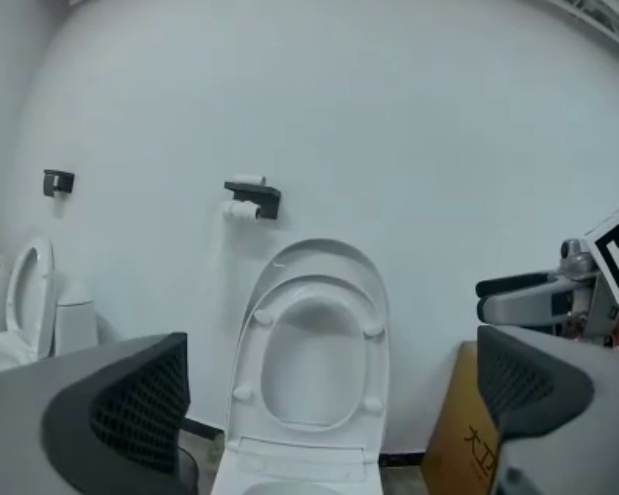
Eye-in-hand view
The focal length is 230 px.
Q: Please report the distance between the lens and the spot at (376, 92). Use a full sentence.
A: In this image, the depth of the spot at (376, 92) is roughly 29.2in.
Q: How distant is the spot at (164, 310) from the spot at (543, 223)? Use a full sentence.
A: From the spot at (543, 223) to the spot at (164, 310) it is 62.1in.
Q: From the camera, how far is the spot at (164, 310)? Use a full sentence.
A: The camera is separated from the spot at (164, 310) by 34.6in.
Q: State how much farther from the camera the spot at (321, 111) is than the spot at (265, 436). Use a full sentence.
A: Relative to the spot at (265, 436), the spot at (321, 111) is further back by 10.2in.
Q: how far apart the spot at (390, 50) and the spot at (265, 436)
Use a full sentence.
A: The estimated distance from the spot at (265, 436) to the spot at (390, 50) is 53.0in.
Q: How far is the spot at (390, 50) from where the picture was taken? Use a full sentence.
A: The estimated depth of the spot at (390, 50) from the camera is 28.4in.
